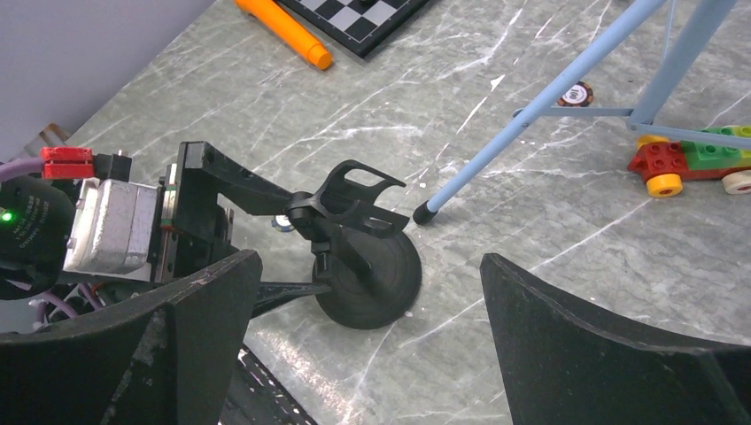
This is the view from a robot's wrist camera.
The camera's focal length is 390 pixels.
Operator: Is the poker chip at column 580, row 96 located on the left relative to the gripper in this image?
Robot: No.
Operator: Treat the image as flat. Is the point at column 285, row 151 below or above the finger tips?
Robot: Above.
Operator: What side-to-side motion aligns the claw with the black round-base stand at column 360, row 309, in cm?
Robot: 1.6 centimetres left.
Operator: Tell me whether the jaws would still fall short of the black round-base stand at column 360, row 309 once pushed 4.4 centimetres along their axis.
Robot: Yes.
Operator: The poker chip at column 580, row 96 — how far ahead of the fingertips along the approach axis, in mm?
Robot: 297 millimetres.
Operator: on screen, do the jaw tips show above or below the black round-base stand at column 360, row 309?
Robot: Above.
